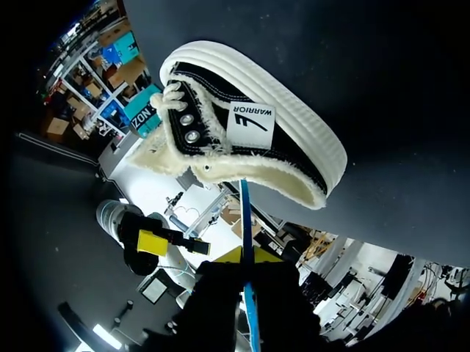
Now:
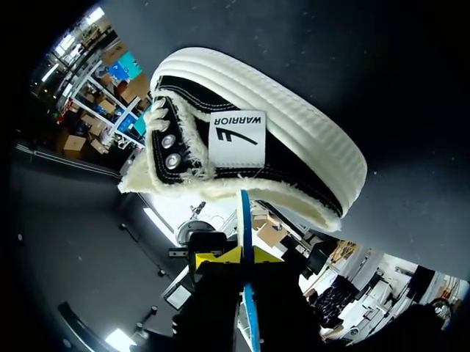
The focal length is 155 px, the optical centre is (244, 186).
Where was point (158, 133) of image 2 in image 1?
[176, 111]
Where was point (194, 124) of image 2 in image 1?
[212, 108]
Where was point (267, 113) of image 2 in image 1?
[276, 108]
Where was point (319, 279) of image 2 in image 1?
hidden
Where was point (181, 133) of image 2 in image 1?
[200, 114]
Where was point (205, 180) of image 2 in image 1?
[224, 154]
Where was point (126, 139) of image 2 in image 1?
[108, 126]
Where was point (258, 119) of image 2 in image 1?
[269, 112]
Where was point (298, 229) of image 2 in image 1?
[273, 225]
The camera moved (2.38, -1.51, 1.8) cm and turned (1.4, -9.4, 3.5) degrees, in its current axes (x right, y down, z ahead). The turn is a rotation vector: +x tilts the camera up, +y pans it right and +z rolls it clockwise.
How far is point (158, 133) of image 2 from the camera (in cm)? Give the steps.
Same point in image 1: (176, 111)
Lens distortion: too large to triangulate
Depth ≈ 10.1 cm
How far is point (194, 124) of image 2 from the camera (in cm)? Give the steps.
Same point in image 1: (212, 108)
Lens distortion: too large to triangulate
Depth ≈ 9.7 cm
